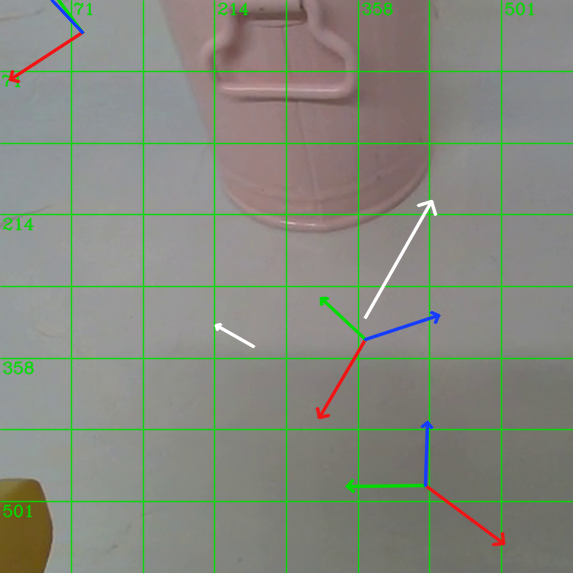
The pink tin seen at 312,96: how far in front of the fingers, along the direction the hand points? Around 120 mm.
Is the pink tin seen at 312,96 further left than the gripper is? Yes.
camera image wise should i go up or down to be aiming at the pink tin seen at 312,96 Up.
